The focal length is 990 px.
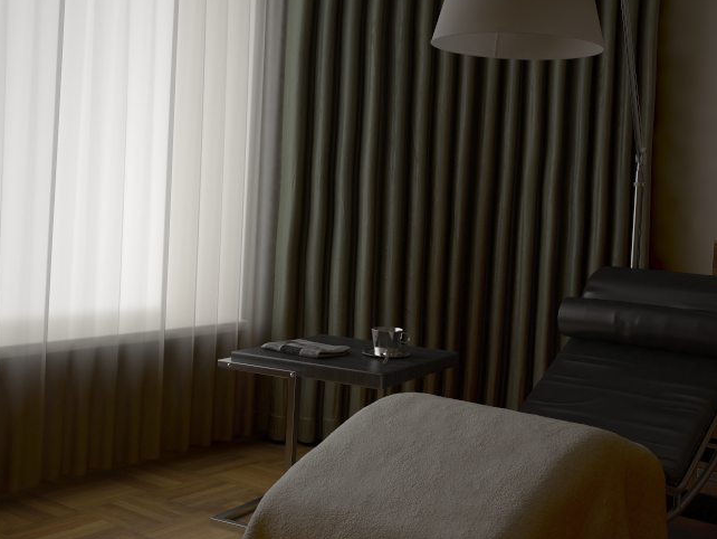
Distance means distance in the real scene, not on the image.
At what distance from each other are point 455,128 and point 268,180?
2.54 feet

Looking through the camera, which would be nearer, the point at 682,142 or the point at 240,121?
the point at 240,121

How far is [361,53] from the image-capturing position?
389 centimetres

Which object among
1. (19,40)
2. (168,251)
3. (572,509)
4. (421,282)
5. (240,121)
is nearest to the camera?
(572,509)

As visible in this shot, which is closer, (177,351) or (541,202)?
(177,351)

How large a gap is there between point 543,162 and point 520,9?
177cm

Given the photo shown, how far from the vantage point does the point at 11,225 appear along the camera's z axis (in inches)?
121

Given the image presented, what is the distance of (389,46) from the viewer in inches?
152

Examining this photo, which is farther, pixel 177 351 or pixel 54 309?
pixel 177 351

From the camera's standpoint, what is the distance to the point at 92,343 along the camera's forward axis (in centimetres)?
331

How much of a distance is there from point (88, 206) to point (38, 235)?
20 cm

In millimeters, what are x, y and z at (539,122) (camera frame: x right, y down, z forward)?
(738, -597, 3954)

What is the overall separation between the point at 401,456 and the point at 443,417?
0.58 ft

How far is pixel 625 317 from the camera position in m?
3.03

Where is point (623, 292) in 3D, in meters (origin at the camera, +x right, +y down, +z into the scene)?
(0.87, 0.08, 3.21)

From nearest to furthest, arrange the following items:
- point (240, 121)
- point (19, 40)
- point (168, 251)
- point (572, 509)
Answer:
point (572, 509)
point (19, 40)
point (168, 251)
point (240, 121)

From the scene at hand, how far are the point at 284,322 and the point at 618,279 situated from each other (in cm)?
133

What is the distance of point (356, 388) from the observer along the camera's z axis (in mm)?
3895

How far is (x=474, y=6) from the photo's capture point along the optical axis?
2.36 meters

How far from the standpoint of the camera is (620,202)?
156 inches

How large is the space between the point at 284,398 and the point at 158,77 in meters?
1.33

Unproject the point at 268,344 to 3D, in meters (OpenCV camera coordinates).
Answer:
(-0.27, 0.23, 3.04)

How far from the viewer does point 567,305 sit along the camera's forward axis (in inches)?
125
